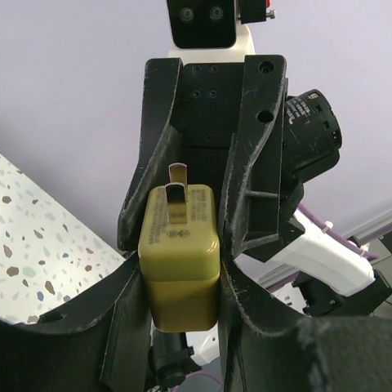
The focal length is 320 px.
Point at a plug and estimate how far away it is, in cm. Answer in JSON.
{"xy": [179, 254], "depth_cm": 10.1}
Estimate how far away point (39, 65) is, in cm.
55.6
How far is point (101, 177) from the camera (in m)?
0.679
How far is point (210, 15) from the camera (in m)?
0.189
